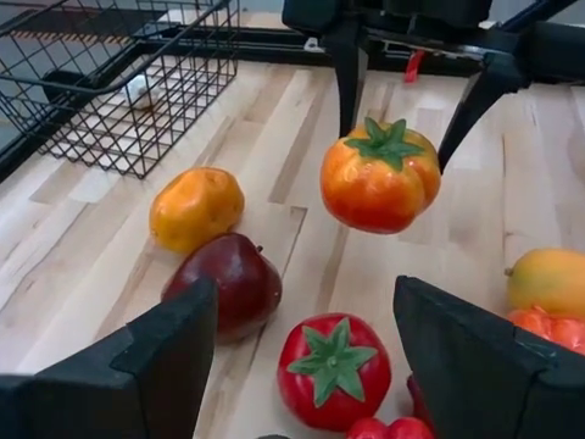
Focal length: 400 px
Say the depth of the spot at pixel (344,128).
28.8 cm
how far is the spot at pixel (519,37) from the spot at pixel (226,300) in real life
24.4 cm
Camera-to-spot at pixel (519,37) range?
24.4 cm
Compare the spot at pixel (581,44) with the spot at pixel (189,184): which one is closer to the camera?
The spot at pixel (581,44)
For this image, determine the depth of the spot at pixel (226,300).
25.7 cm
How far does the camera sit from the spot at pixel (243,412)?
26.5 cm
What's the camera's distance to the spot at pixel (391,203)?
24.6 cm
